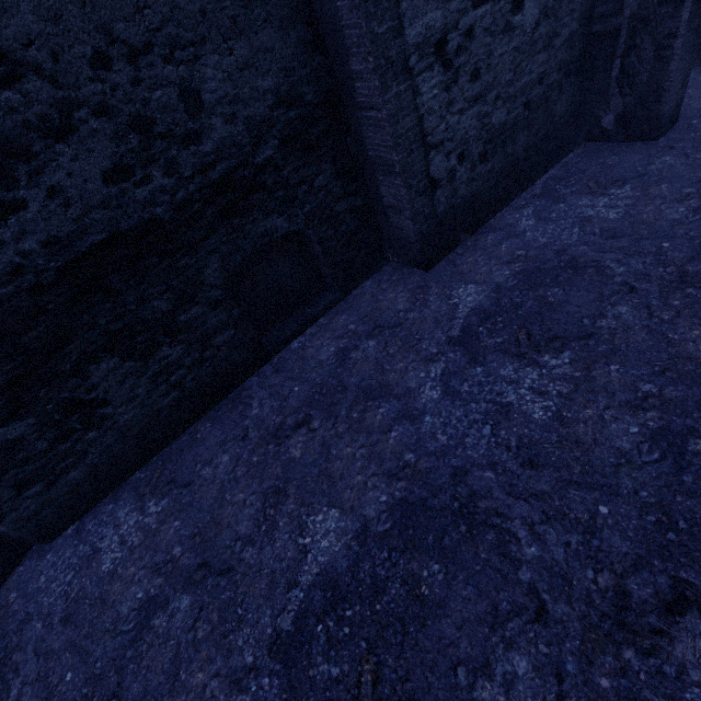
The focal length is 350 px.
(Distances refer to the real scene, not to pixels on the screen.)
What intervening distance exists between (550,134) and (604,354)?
4290 mm

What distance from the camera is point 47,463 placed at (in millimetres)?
3891

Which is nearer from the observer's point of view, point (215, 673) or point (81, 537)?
point (215, 673)

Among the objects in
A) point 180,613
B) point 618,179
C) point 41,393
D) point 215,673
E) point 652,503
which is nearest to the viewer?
point 652,503

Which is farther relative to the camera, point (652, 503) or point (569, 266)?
point (569, 266)

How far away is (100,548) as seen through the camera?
395cm

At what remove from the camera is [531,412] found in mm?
3258

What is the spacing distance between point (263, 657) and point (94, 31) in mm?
5136

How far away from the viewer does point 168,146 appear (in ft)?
11.2

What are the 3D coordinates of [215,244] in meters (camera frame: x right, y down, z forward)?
(-1.57, -1.23, 4.06)

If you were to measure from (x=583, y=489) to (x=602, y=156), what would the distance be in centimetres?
579

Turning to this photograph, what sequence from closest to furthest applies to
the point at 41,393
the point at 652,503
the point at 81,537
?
the point at 652,503 < the point at 41,393 < the point at 81,537

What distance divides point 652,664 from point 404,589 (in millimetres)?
1470

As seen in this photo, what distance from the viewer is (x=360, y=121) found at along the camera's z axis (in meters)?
4.30

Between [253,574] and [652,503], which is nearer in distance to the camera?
[652,503]

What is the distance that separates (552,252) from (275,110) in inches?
151

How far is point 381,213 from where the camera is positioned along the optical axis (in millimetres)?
5219

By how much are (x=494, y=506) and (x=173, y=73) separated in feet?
15.6

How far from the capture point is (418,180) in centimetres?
451

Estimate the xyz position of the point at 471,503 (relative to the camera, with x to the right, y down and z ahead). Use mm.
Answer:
(1006, 1269, 2912)

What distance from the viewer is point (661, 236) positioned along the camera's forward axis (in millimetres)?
4164

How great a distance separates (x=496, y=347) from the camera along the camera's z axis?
3902 millimetres

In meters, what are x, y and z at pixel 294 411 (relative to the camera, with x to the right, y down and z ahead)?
(-0.70, 0.75, 4.33)
